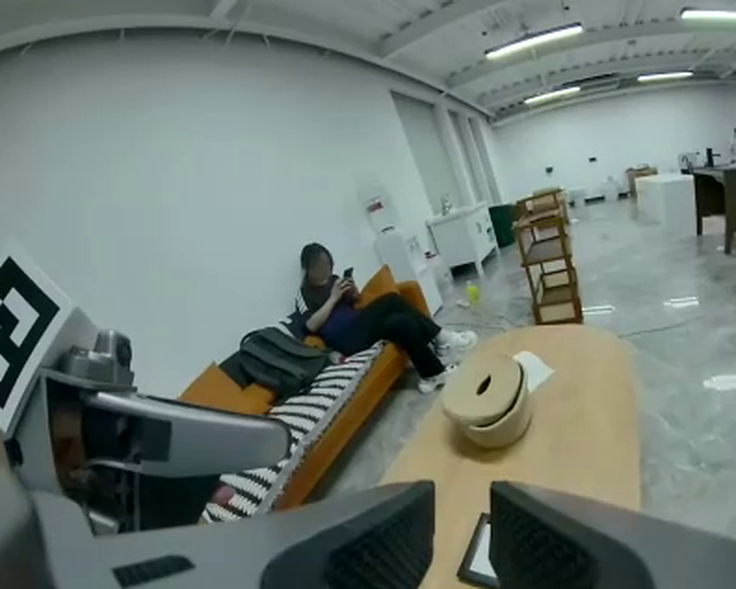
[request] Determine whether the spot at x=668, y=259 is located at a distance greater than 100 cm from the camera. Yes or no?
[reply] Yes.
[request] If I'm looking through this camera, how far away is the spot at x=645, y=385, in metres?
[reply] Approximately 0.729 m.
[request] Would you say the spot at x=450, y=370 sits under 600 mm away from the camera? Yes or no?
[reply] No.
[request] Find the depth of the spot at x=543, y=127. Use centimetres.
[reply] Approximately 451.8 cm.
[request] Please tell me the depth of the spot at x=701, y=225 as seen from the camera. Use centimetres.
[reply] Approximately 153.6 cm.
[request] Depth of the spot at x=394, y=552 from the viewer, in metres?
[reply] Approximately 0.069 m.
